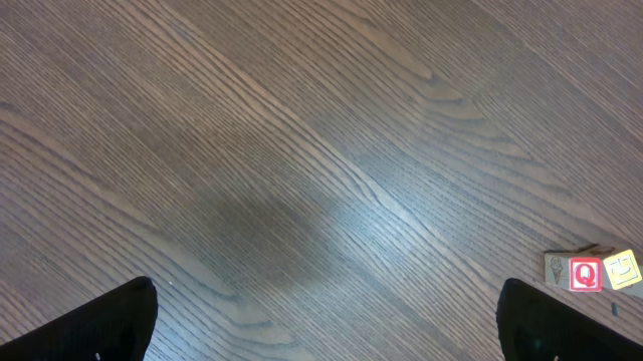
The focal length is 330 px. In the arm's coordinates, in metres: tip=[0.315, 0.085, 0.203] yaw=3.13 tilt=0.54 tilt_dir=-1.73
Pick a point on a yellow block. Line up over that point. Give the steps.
Yellow block: pixel (621, 267)
Where the gripper would land: (301, 235)
Offset right in the image ≈ 0.290 m
Offset up in the image ≈ -0.026 m
Image right, in the arm's axes = (cos(yaw), sin(yaw)) = (cos(3.13), sin(3.13)) = (-1.000, 0.012)
Image up, in the arm's axes = (-sin(yaw), cos(yaw)) = (-0.012, -1.000)
Move = offset right * image right + offset up * image up = 0.290 * (-1.000, 0.012) + (-0.026) * (-0.012, -1.000) = (-0.290, 0.029) m
Goal = tip + move = (0.315, 0.085) + (-0.290, 0.029) = (0.025, 0.114) m
Length of the move = sqrt((-0.290)^2 + 0.029^2) = 0.291 m
Lined up to begin with (within 0.02 m)? 0.291 >= 0.02, so no
